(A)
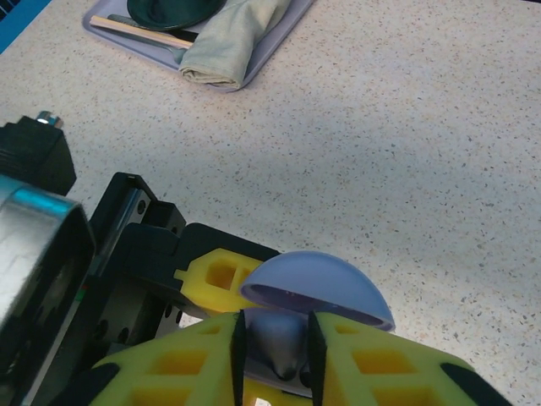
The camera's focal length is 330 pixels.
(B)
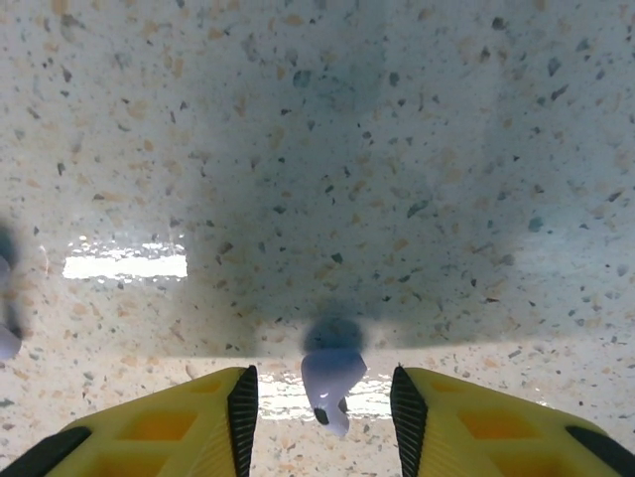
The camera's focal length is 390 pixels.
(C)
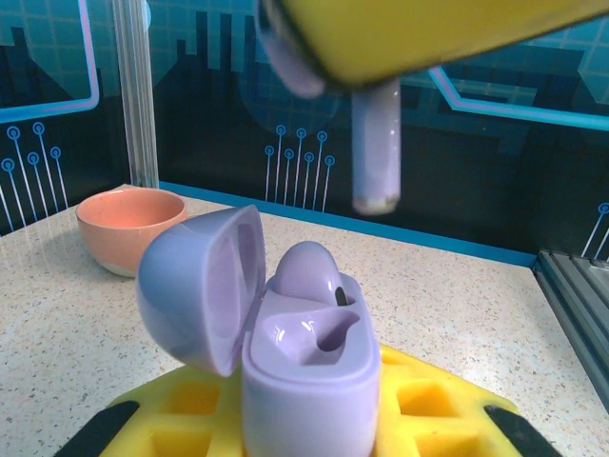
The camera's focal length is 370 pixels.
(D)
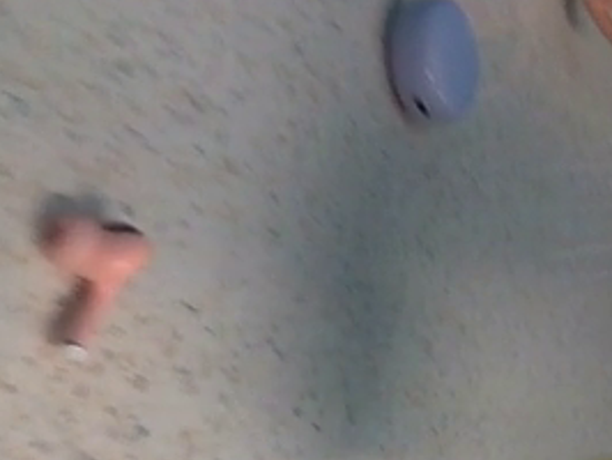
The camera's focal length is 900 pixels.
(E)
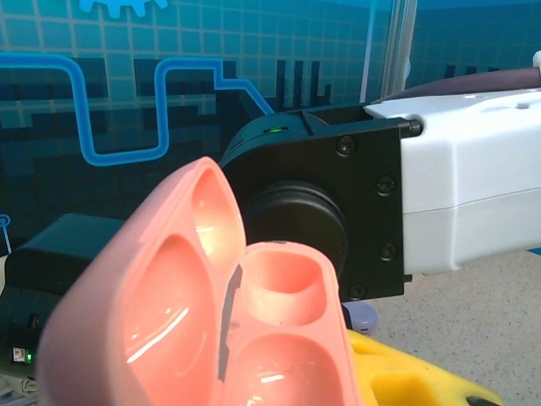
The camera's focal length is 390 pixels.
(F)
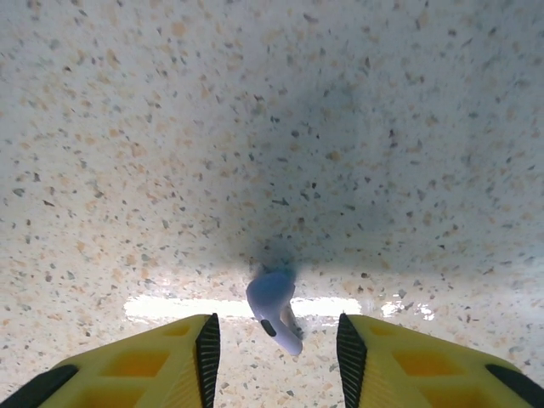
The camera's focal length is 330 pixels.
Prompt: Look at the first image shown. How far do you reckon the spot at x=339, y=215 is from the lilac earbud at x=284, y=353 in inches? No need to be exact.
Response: 10 inches

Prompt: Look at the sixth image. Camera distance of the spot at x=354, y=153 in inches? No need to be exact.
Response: 4 inches

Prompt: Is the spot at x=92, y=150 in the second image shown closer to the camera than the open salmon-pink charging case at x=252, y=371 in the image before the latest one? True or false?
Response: false

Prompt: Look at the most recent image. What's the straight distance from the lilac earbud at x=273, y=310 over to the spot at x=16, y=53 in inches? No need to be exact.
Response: 5 inches

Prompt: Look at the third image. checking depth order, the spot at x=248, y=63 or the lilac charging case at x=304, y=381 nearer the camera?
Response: the lilac charging case at x=304, y=381

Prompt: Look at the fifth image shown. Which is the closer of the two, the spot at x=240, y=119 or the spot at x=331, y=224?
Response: the spot at x=331, y=224

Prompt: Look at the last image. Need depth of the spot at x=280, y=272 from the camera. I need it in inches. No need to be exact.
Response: 5 inches

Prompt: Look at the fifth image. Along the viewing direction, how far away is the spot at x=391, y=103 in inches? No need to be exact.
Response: 6 inches

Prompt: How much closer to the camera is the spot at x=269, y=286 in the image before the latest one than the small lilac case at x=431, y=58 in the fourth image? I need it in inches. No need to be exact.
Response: 10 inches

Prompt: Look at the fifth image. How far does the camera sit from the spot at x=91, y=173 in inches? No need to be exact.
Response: 22 inches

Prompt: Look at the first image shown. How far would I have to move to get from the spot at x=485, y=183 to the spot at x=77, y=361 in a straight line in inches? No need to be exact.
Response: 14 inches

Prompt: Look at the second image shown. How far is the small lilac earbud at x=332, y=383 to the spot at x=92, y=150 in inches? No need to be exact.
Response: 3 inches

